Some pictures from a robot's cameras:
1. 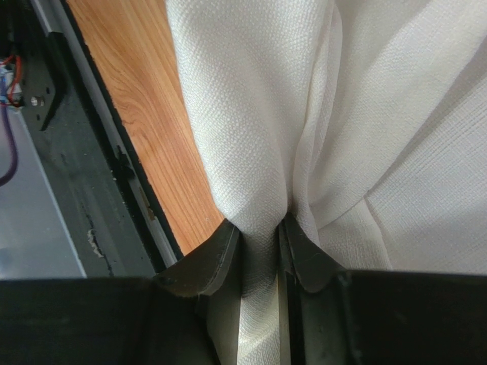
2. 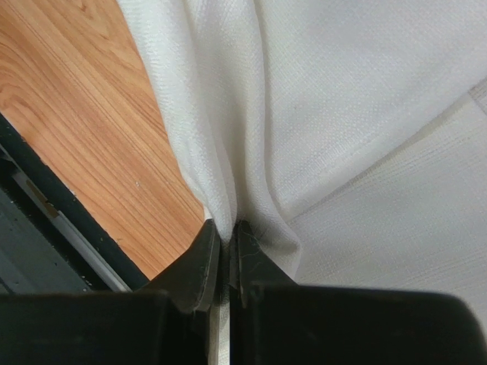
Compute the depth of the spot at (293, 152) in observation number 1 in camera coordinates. 13.3 centimeters
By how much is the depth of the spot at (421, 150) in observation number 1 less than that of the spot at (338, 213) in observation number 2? 2.5 centimeters
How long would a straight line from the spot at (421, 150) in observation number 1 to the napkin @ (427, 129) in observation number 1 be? 0.8 centimeters
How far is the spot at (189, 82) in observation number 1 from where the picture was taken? 10.3 centimeters
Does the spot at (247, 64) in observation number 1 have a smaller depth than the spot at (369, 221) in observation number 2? Yes
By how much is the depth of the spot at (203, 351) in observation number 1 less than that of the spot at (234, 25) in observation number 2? 5.8 centimeters
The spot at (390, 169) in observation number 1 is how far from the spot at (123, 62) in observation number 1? 18.8 centimeters
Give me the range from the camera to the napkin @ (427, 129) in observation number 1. 10.8 centimeters
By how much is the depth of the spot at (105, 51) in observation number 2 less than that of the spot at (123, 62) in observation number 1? 7.4 centimeters
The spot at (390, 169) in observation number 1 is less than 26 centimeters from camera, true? Yes
